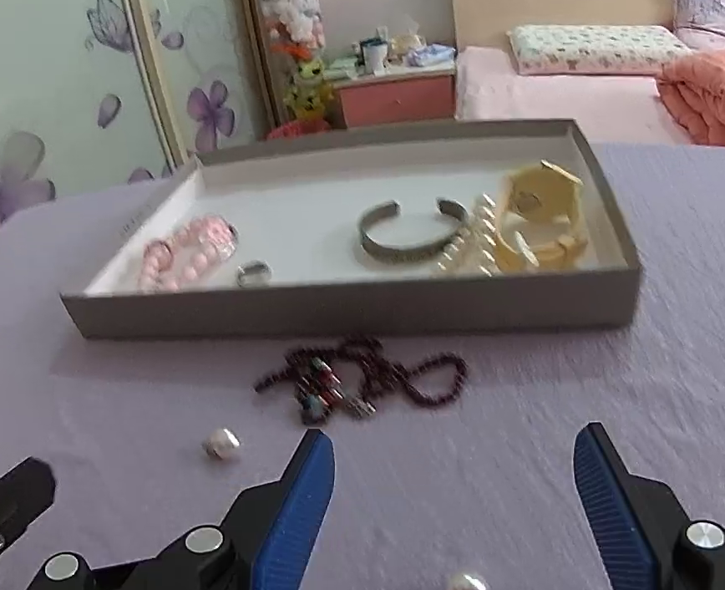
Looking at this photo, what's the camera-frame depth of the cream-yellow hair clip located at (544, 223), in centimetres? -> ~29.1 centimetres
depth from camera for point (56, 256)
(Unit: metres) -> ~0.415 metres
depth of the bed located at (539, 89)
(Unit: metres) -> ~1.411 metres
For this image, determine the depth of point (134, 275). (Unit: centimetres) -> ~34.2 centimetres
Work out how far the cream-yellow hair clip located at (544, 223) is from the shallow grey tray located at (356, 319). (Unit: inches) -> ~5.3 inches
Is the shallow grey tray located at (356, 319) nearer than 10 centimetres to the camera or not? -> no
